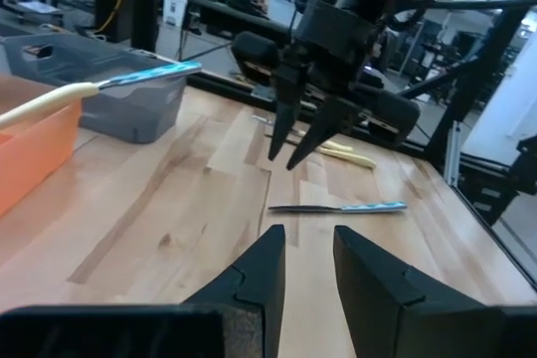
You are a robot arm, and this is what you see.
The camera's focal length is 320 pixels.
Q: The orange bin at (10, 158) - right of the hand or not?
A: Nope.
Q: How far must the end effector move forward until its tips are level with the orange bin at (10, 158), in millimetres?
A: 140
